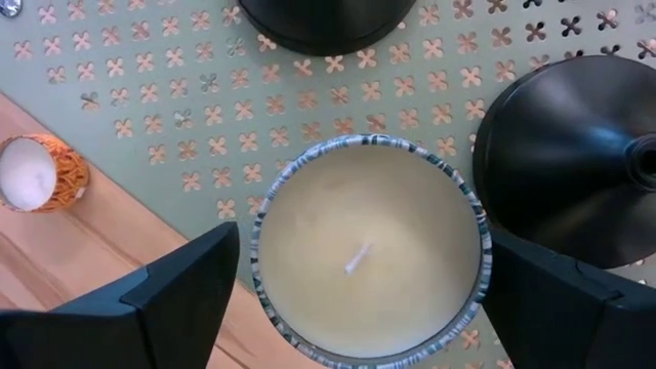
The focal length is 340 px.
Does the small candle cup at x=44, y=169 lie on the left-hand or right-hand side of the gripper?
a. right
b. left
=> b.
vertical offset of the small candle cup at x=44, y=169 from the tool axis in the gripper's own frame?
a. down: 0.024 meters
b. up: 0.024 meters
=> a.
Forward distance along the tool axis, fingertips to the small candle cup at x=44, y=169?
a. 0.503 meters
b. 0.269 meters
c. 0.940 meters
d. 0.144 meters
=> d.
